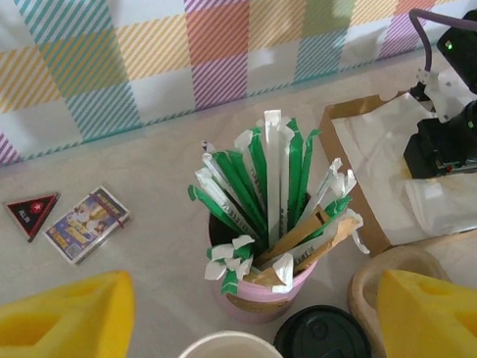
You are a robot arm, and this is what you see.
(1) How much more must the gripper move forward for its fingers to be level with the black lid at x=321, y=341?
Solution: 17.4 cm
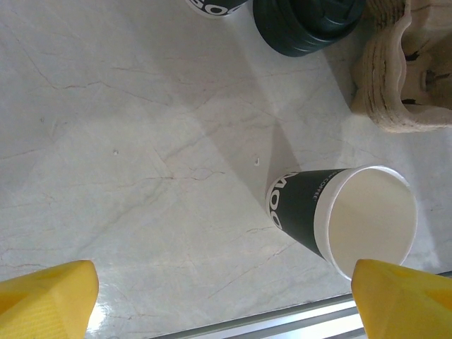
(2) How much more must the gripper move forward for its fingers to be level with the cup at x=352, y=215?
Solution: 13.7 cm
